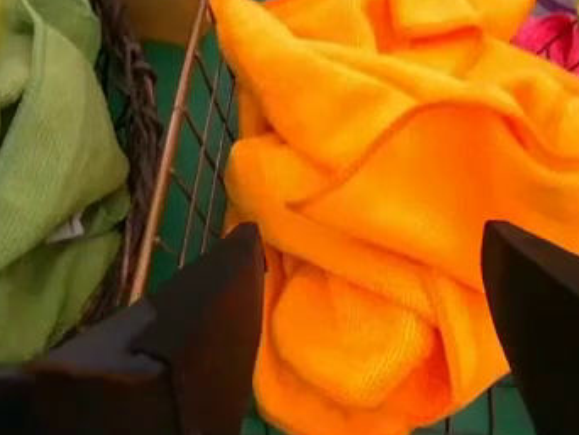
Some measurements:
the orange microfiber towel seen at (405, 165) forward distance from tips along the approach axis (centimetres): 11
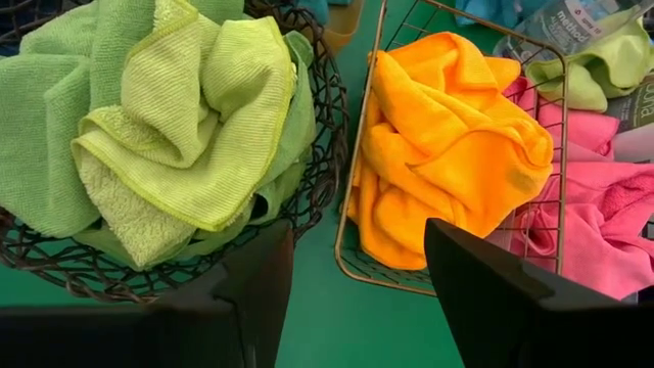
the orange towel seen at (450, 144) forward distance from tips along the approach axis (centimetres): 19
